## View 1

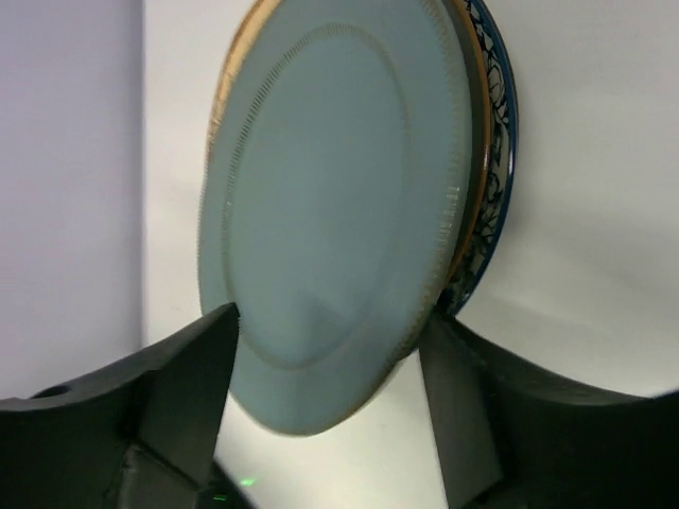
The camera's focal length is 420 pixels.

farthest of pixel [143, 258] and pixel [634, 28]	pixel [143, 258]
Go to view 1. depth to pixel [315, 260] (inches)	8.9
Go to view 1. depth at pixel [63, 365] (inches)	22.5
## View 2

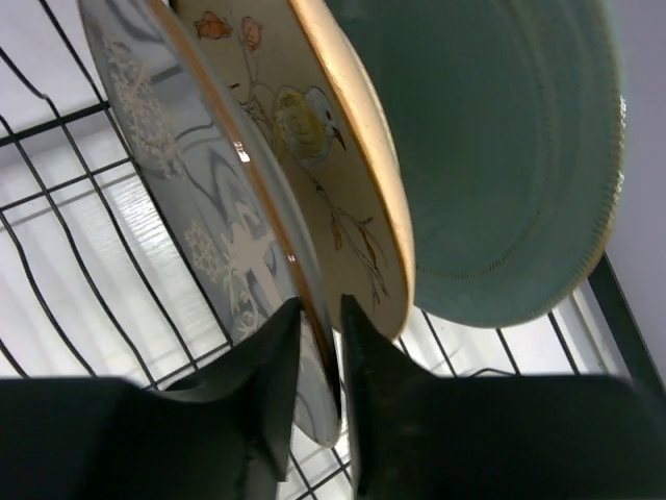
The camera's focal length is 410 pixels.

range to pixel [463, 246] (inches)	8.1
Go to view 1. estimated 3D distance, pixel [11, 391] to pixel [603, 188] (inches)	26.9
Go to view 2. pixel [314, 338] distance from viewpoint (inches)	4.9
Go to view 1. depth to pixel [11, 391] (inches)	21.3
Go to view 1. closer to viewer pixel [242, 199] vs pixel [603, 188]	pixel [603, 188]
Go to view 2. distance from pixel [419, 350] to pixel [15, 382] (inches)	12.5
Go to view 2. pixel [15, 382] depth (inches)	1.4
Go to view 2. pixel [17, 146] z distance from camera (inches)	10.3
